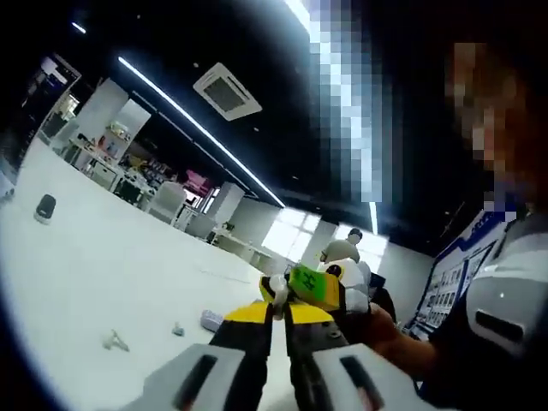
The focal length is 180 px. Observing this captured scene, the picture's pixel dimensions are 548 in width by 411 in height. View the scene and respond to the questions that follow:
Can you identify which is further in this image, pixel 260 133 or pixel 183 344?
pixel 260 133

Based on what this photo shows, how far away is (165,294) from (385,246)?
5.042 metres

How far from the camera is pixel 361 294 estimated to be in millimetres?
142

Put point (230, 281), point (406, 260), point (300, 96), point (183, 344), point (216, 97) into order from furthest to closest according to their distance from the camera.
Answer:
point (406, 260), point (216, 97), point (300, 96), point (230, 281), point (183, 344)

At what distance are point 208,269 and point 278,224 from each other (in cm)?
499.7

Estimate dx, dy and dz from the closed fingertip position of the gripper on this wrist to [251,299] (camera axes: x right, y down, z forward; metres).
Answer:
(-0.085, 0.224, 0.427)

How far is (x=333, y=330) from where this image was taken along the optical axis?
0.222 feet

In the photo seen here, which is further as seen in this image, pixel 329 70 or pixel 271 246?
pixel 271 246

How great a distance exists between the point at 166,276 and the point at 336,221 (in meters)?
5.106

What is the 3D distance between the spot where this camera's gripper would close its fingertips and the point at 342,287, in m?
0.059

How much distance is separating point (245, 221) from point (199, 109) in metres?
3.973

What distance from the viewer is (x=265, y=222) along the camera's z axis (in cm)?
578.1

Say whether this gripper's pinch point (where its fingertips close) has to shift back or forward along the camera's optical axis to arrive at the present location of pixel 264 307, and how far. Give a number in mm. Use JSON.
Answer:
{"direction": "back", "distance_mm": 28}

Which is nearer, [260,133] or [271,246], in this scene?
[260,133]

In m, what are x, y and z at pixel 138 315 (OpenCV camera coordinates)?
(-0.196, 0.139, 0.167)

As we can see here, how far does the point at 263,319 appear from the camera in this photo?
80mm

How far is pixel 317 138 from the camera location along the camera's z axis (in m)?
2.467

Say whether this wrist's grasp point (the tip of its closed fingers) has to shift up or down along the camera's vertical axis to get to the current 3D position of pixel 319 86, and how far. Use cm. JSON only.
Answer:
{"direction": "up", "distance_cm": 150.3}

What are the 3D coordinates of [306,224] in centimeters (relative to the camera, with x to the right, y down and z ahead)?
(87.3, 24.1, 532.6)

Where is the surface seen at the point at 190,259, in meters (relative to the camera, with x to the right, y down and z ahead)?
(-0.323, 0.160, 0.601)

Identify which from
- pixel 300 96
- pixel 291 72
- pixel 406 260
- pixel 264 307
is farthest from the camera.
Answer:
pixel 406 260

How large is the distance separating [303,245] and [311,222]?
0.738 meters

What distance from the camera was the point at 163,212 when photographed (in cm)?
224.1

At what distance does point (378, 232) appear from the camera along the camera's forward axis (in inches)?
170.76

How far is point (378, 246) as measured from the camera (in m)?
4.255

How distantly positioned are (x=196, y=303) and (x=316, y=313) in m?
0.331

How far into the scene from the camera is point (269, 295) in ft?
0.388
